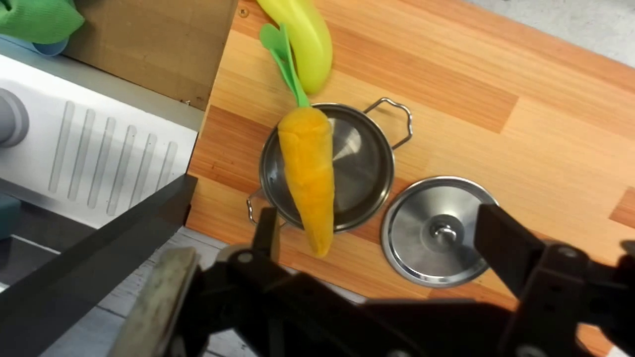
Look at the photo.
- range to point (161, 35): 14.9 in
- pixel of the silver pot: (365, 178)
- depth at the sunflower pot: not found
